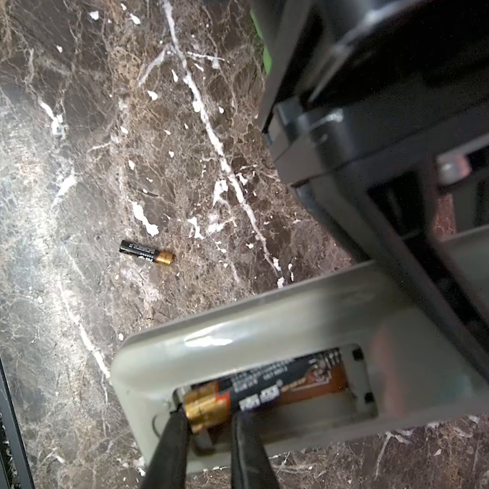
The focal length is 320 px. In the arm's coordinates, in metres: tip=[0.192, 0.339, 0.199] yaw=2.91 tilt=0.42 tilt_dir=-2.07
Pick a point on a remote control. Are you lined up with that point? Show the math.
Remote control: at (273, 317)
Spot straight below the gripper: (202, 426)
Offset right in the image: about 0.020 m
Offset up in the image: about 0.032 m
Image right, in the arm's axes = (cos(yaw), sin(yaw)) = (cos(2.91), sin(2.91)) = (-0.973, 0.230)
Image up, in the arm's axes = (-sin(yaw), cos(yaw)) = (-0.230, -0.973)
Move = offset right * image right + offset up * image up = 0.020 * (-0.973, 0.230) + 0.032 * (-0.230, -0.973) = (-0.027, -0.027) m
New position = tip + move = (0.192, 0.339) + (-0.027, -0.027) = (0.165, 0.312) m
Distance to move = sqrt((-0.027)^2 + (-0.027)^2) = 0.038 m
Lined up (within 0.02 m)? 0.038 >= 0.02, so no
